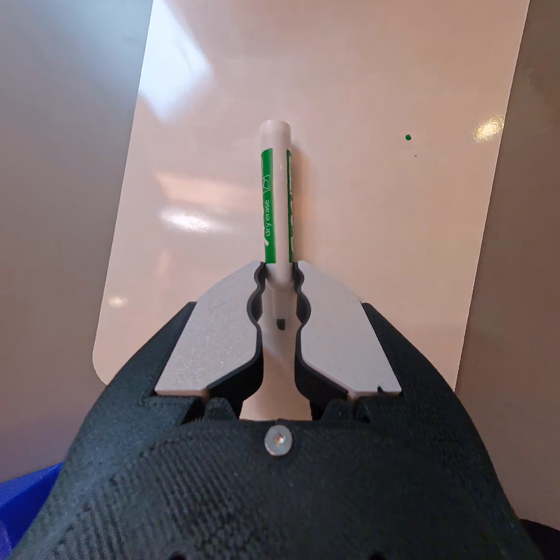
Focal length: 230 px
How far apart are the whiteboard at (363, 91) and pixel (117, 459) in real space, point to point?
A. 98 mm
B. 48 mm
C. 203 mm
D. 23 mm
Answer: C.
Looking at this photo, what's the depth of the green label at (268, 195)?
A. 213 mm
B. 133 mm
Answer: B.
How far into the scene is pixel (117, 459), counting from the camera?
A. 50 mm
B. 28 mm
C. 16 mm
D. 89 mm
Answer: A.
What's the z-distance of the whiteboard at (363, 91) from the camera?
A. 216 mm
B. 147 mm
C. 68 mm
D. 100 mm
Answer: B.
